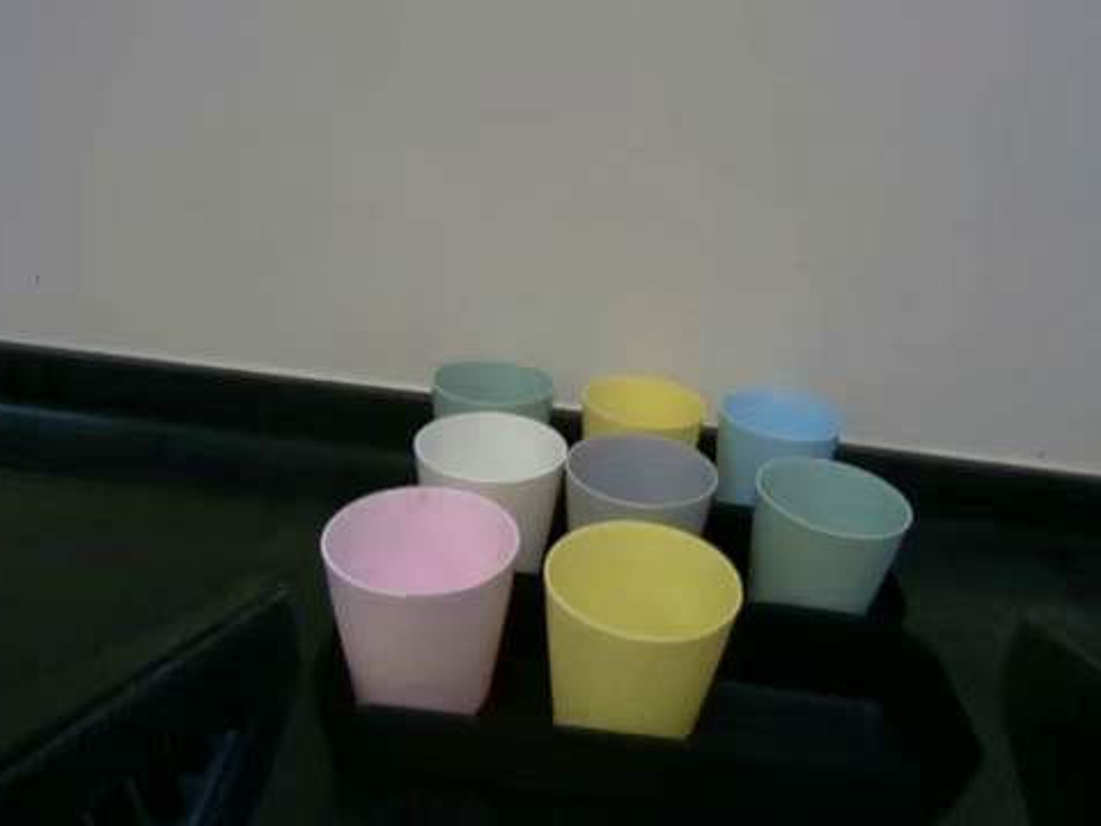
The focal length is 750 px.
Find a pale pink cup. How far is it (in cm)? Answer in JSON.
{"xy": [420, 542], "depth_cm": 32.3}
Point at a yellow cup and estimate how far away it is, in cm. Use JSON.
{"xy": [643, 588], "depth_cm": 31.9}
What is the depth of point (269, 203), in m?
0.491
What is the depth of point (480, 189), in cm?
47.8
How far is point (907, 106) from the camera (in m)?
0.444
